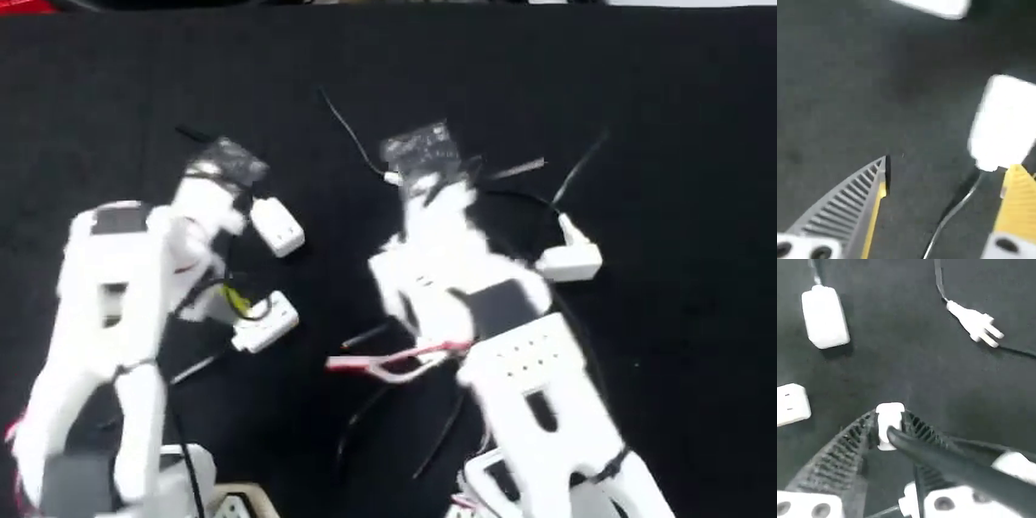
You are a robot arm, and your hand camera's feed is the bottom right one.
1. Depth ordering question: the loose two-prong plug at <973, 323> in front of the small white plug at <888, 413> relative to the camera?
no
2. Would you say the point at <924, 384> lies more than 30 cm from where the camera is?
no
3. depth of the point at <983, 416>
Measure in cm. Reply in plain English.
Relative to the camera, the point at <983, 416> sits at a depth of 21.3 cm.
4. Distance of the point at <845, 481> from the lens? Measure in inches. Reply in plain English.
Measured from the camera, the point at <845, 481> is 3.4 in away.
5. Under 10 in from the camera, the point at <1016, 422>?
yes
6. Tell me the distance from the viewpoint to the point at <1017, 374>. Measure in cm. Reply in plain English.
The range from the camera to the point at <1017, 374> is 21.8 cm.
